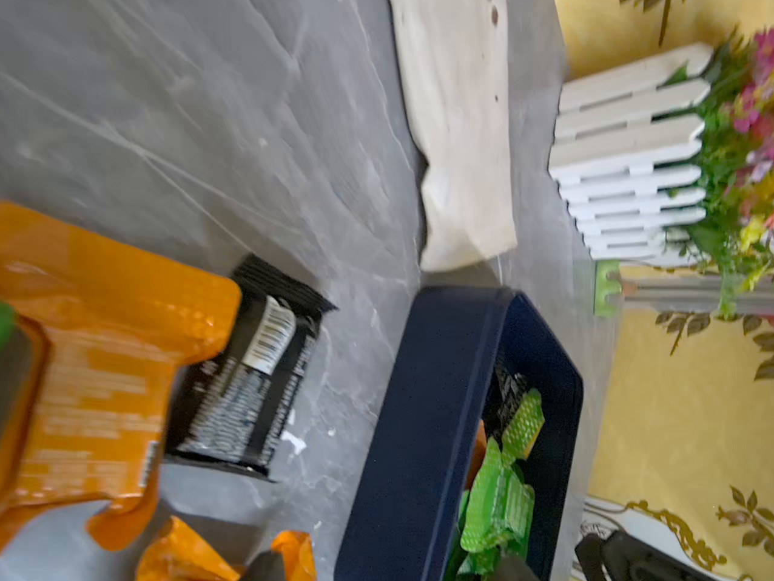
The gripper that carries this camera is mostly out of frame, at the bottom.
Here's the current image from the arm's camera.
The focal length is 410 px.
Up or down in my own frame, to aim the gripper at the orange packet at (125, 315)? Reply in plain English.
To aim directly at the orange packet at (125, 315), the end effector must shift, in its own frame, up.
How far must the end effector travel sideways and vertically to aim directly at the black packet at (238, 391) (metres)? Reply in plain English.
The offset is 0.052 m left and 0.007 m up.
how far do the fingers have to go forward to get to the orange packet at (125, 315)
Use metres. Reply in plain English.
0.053 m or so.
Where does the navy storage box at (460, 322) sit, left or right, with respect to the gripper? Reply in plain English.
I'd say right.
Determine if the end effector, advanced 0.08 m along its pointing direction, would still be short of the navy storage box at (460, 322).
yes
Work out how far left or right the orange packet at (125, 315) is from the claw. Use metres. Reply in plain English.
For the orange packet at (125, 315): 0.078 m left.
